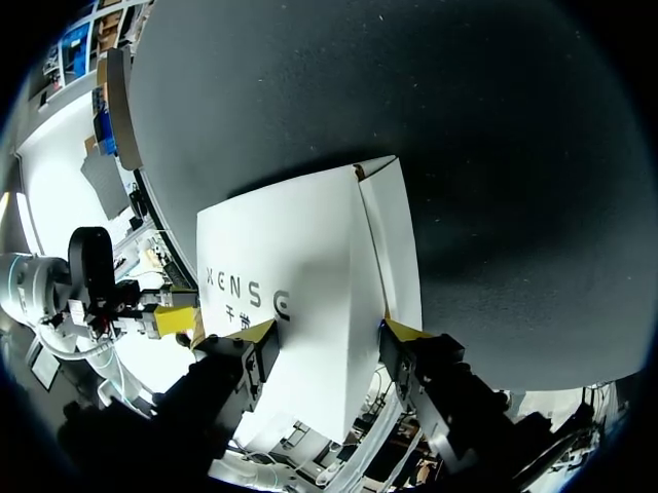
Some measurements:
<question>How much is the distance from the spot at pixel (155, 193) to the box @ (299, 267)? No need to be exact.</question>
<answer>~67 cm.</answer>
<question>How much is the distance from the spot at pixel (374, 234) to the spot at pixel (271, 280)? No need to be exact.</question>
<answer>~6 cm.</answer>
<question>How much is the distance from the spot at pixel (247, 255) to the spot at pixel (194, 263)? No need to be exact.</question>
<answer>~53 cm.</answer>
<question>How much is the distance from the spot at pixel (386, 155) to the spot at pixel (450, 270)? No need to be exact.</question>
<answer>~8 cm.</answer>
